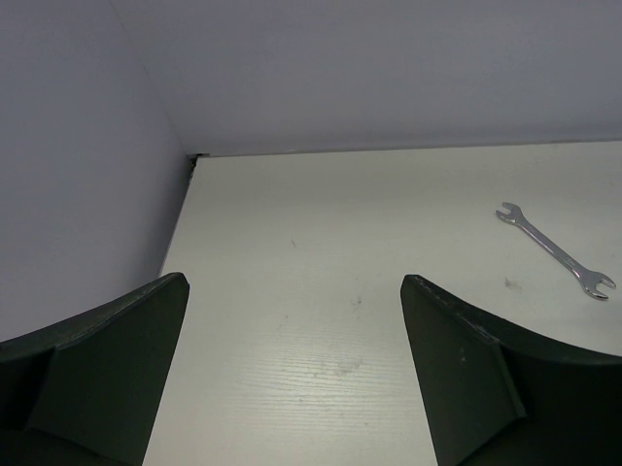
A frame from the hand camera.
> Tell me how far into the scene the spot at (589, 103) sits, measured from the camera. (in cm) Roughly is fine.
57 centimeters from the camera.
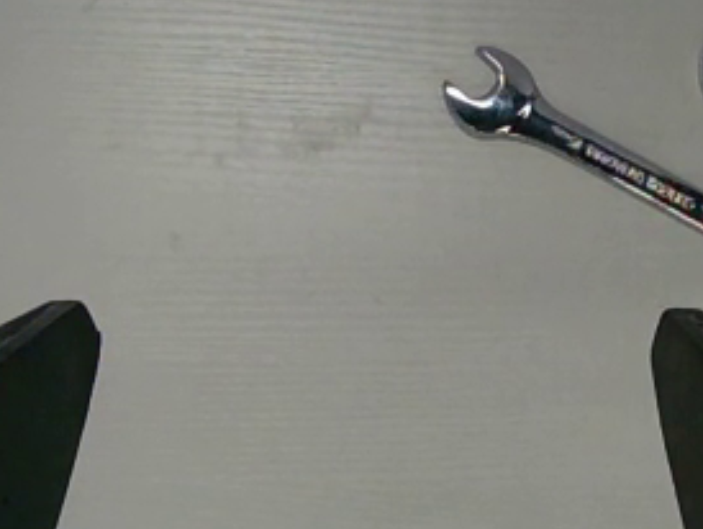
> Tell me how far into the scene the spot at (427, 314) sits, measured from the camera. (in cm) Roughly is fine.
36 centimeters from the camera.
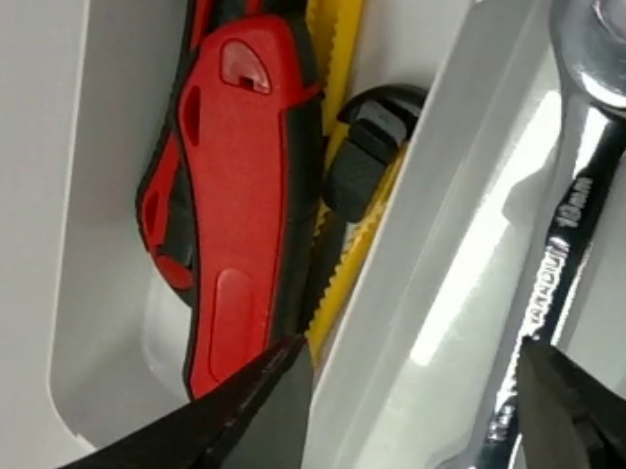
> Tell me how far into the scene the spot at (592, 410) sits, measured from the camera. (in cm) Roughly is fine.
9 centimeters from the camera.
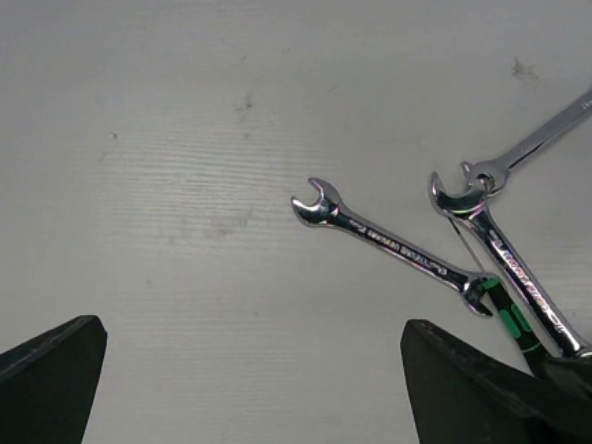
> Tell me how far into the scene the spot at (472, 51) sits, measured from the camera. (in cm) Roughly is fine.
39 centimeters from the camera.
